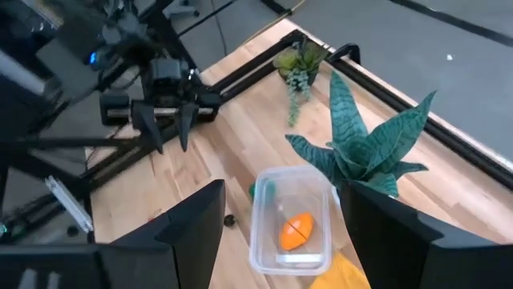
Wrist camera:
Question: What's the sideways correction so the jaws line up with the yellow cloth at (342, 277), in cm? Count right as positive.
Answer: 11.6

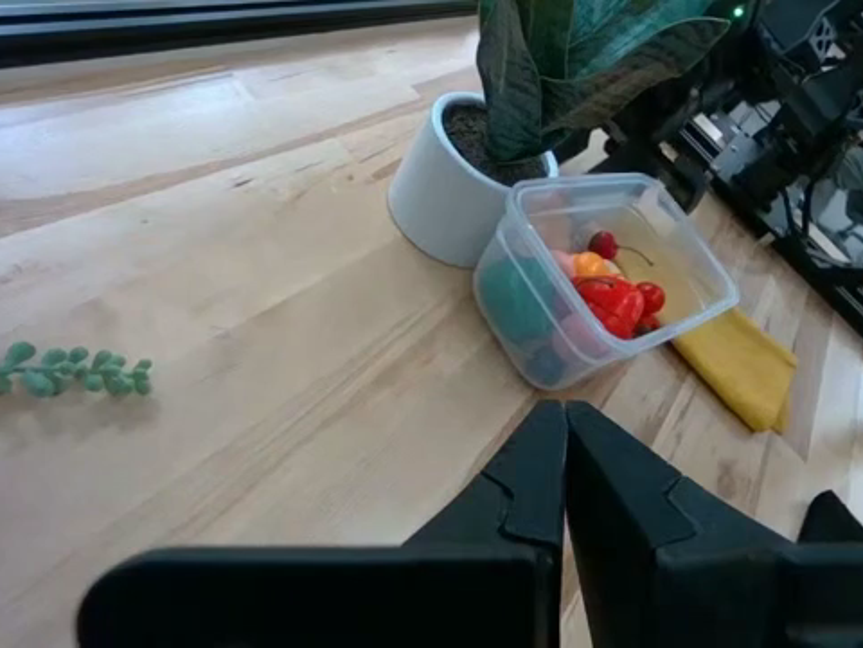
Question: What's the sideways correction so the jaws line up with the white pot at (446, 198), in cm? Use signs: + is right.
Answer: -5.6

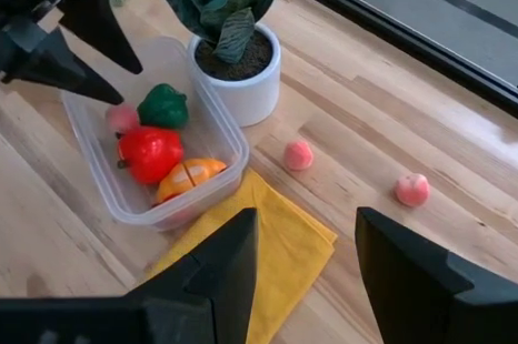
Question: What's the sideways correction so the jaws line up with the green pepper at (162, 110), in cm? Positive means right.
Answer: -13.1

